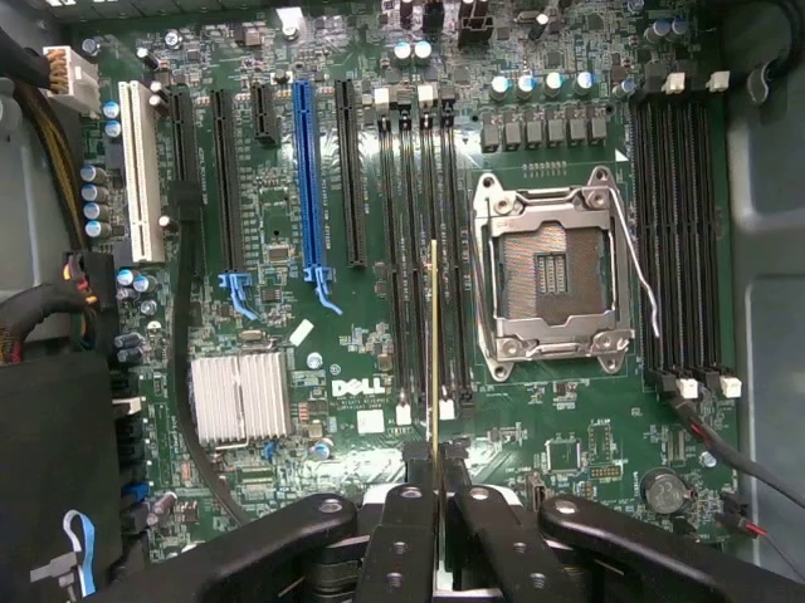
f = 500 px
Across, is the heatsink at (239, 390) bigger than 8 cm?
no
i need the depth for the motherboard at (386, 153)
(Unit: cm)
25 cm
